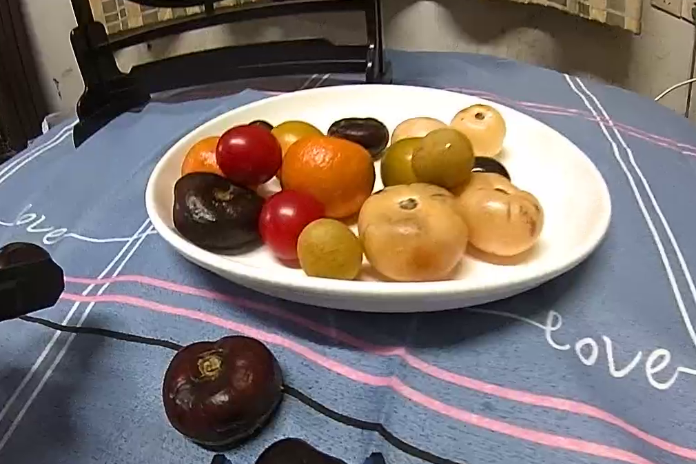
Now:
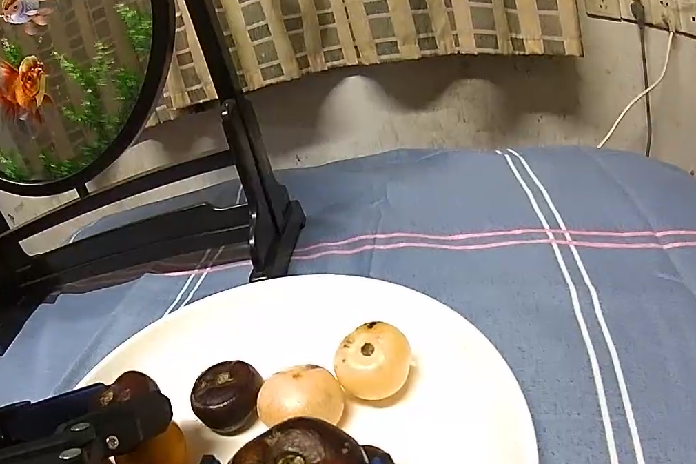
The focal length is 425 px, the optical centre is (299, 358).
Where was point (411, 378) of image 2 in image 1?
[503, 153]
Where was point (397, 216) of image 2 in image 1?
[477, 84]
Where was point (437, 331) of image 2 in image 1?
[523, 128]
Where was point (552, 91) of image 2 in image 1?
[605, 59]
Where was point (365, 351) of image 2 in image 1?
[478, 117]
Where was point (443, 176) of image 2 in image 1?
[513, 73]
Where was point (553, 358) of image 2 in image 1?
[602, 171]
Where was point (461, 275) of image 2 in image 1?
hidden
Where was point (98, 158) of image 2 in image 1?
out of view
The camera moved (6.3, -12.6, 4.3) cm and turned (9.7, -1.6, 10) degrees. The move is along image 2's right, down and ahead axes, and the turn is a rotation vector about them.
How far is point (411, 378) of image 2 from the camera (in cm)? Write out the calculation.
In image 1: (503, 153)
Lens distortion: too large to triangulate
Estimated depth ≈ 20.6 cm
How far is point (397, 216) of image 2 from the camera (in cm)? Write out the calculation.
In image 1: (477, 84)
Lens distortion: too large to triangulate
Estimated depth ≈ 33.3 cm
